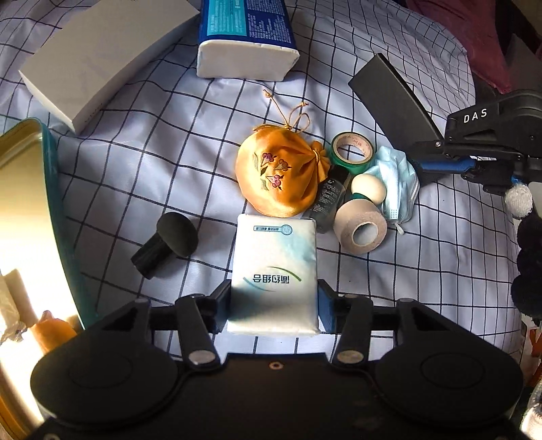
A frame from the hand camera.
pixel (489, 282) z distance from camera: 0.263m
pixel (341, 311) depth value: 0.103m
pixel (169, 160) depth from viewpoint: 0.205m
